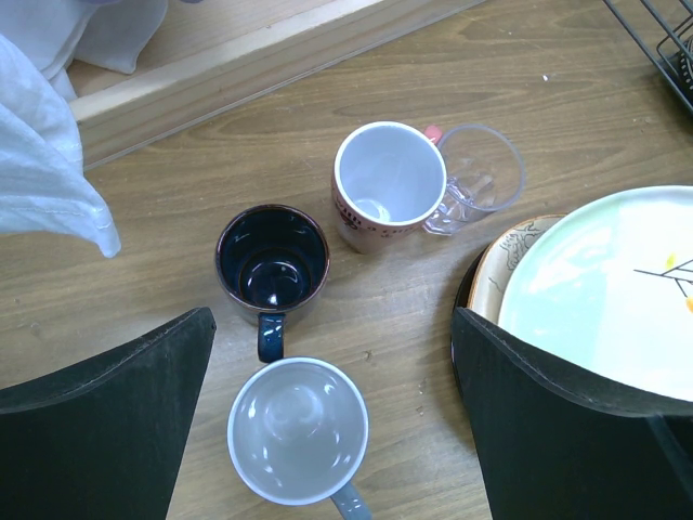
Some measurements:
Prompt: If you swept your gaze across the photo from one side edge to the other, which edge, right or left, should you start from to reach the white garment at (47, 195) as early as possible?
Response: Left

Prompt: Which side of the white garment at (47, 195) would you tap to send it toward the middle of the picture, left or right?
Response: Left

